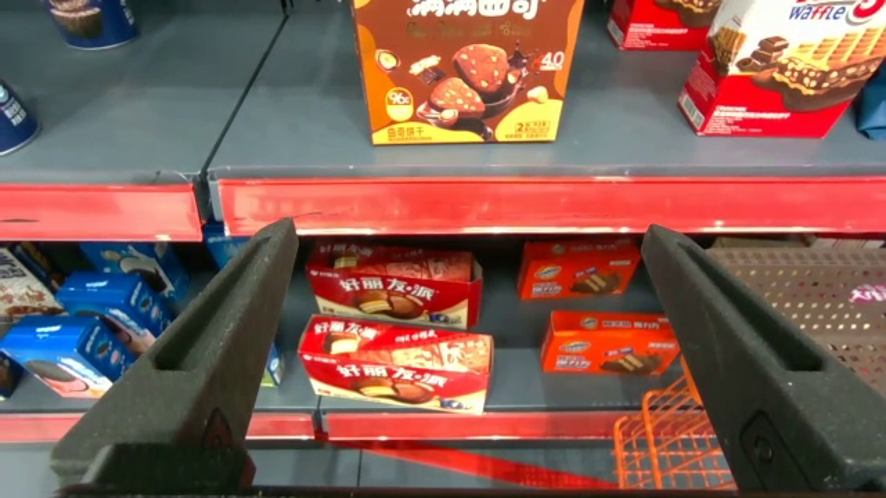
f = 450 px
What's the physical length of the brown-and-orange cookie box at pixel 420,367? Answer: about 219 mm
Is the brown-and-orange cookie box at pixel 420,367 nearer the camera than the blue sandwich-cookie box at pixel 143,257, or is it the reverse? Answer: the brown-and-orange cookie box
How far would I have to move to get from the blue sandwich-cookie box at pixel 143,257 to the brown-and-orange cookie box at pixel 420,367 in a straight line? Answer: about 395 mm
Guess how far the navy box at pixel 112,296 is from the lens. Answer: about 543 mm
